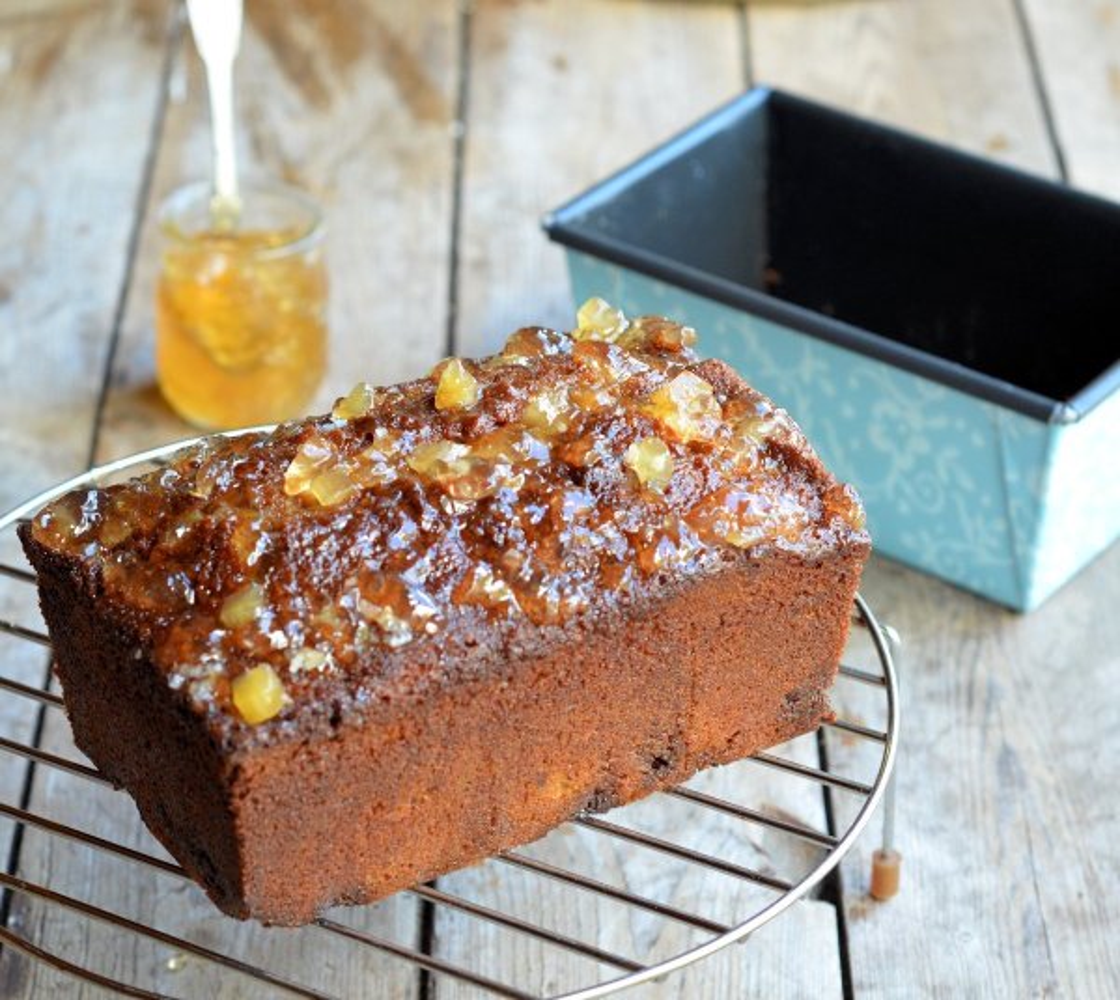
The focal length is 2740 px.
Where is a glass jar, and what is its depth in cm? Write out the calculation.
Position in the image: (241, 306)
Opposite edges: (236, 426), (249, 185)
Apparent span = sqrt((249 - 236)**2 + (426 - 185)**2) = 241 px
True span ~ 8.6 cm
Depth = focal length * true span / apparent span = 2740 * 8.6 / 241 = 97.8 cm
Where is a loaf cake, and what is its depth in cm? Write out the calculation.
Position in the image: (448, 614)
Opposite edges: (68, 711), (852, 502)
Apparent span = sqrt((852 - 68)**2 + (711 - 502)**2) = 811 px
True span ~ 21.1 cm
Depth = focal length * true span / apparent span = 2740 * 21.1 / 811 = 71.3 cm
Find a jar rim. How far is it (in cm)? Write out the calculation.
Position in the image: (247, 189)
Opposite edges: (159, 206), (323, 222)
Apparent span = sqrt((323 - 159)**2 + (222 - 206)**2) = 165 px
True span ~ 5.9 cm
Depth = focal length * true span / apparent span = 2740 * 5.9 / 165 = 98.0 cm
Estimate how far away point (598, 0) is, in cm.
126.7
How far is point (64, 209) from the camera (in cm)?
111.2
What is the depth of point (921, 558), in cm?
92.6
